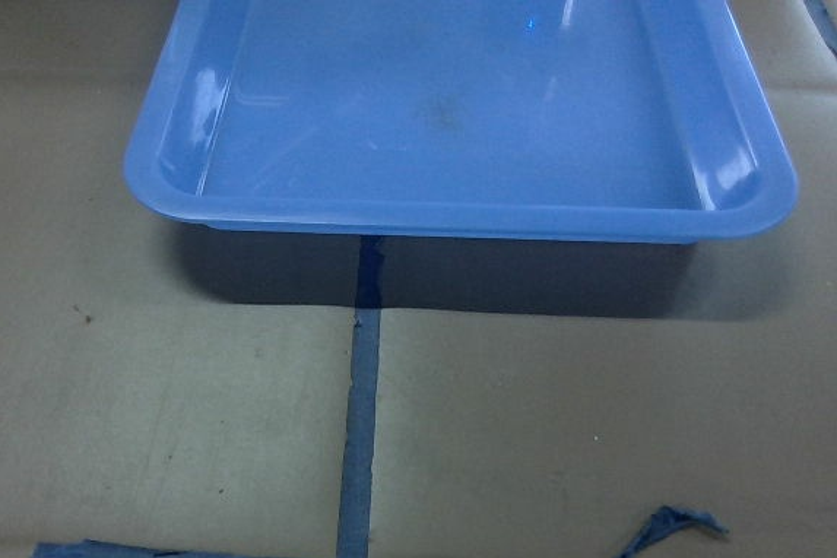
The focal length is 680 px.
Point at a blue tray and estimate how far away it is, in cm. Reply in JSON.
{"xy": [580, 120], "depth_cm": 32.5}
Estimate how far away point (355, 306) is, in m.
0.268
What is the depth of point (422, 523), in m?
0.220
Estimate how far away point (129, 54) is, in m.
0.363
